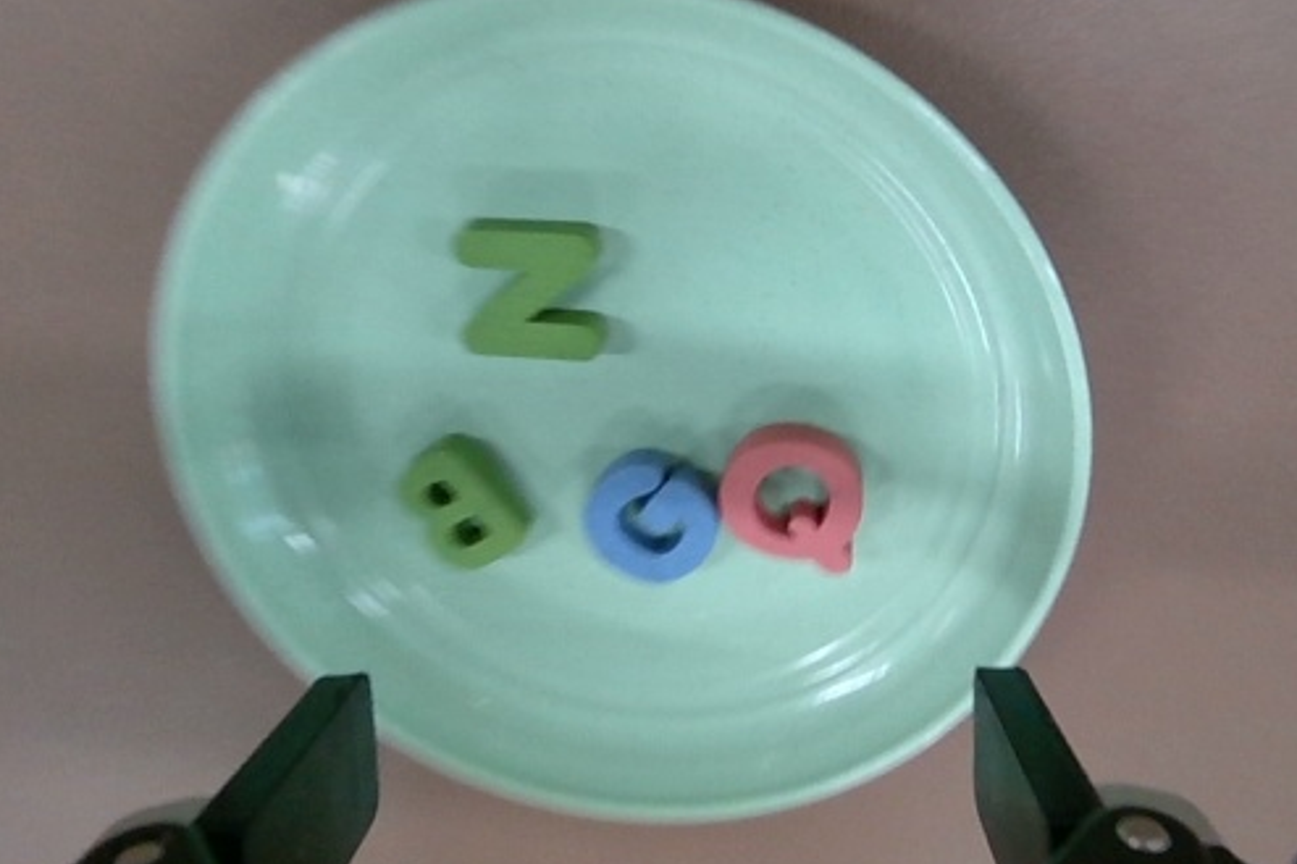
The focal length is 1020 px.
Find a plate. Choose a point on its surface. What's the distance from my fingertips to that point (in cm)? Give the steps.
Where the fingertips would meet: pixel (673, 686), depth ≈ 16.4 cm
Plate: pixel (762, 119), depth ≈ 20.6 cm
Ahead = object depth - fingertip depth = 20.6 - 16.4 = 4.2 cm
Right of the fingertips ≈ 1.5 cm
Down from the fingertips ≈ -10.0 cm
Distance = √(ahead² + right² + down²) = √(4.2² + 1.5² + (-10.0)²) = 10.9 cm
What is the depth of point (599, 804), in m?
0.250
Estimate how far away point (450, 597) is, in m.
0.256
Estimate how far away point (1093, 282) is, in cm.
21.7
